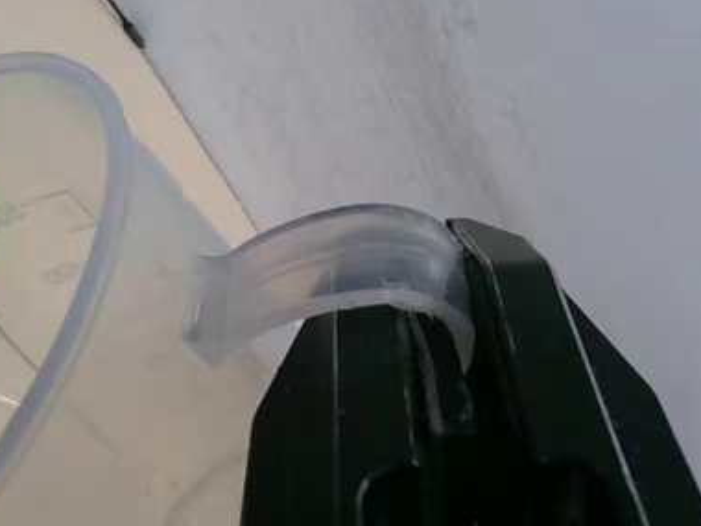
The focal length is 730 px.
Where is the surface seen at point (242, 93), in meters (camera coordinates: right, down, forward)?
(-0.103, -0.162, 0.697)

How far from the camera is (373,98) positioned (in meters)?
0.697

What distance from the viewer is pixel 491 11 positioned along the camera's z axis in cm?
65.9

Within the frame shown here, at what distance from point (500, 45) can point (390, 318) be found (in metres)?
0.650

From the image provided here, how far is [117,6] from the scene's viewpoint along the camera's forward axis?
669 millimetres

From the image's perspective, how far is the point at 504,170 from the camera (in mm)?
720

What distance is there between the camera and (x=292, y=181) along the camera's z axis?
732mm

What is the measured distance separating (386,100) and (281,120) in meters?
0.104

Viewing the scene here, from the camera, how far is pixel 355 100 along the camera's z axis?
698 mm

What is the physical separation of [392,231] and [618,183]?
68.9cm

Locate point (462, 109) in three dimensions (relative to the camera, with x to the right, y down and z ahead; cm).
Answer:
(10.8, -14.7, 69.7)

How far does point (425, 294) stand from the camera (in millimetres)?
72

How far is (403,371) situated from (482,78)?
25.91 inches

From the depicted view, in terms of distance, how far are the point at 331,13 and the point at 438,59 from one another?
0.352 feet

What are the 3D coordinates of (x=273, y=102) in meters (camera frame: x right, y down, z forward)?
(-0.073, -0.154, 0.701)

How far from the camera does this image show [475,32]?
0.668m

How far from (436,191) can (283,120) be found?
16.7 cm

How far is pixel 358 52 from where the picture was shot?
679 millimetres
